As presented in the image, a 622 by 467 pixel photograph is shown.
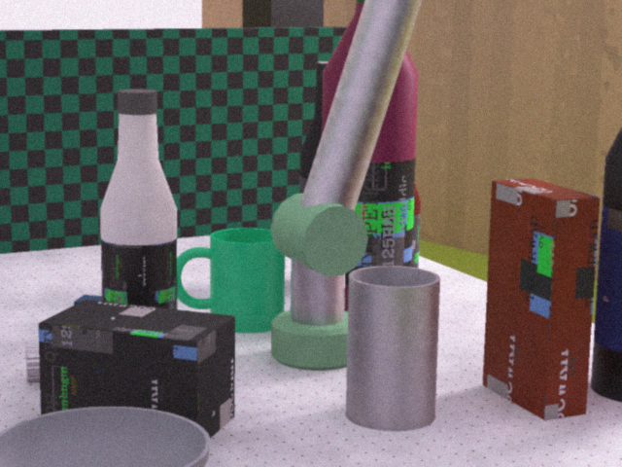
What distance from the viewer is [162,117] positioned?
153.4 cm

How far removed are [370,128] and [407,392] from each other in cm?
23.9

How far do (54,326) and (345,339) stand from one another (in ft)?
0.867

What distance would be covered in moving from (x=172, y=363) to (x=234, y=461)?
7.9 centimetres

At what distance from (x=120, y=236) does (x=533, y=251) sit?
316 millimetres

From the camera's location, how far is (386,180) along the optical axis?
1.178 m

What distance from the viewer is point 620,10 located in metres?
4.492

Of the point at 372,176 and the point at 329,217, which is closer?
the point at 329,217

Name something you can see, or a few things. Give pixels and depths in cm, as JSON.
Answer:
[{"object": "mug", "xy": [240, 277], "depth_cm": 117.1}, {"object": "box", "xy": [540, 296], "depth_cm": 96.2}]

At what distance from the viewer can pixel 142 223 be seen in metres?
1.002

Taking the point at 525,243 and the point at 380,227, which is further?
the point at 380,227

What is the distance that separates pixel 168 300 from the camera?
3.372 feet

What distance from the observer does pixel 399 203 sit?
119.1 centimetres

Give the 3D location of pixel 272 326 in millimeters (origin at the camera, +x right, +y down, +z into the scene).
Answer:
(-32, 78, 1096)

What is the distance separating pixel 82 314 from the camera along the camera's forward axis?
0.942 m

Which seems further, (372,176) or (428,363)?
(372,176)

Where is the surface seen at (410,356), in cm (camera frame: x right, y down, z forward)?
(7.1, 8.8, 93.3)

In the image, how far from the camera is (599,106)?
4.608 m
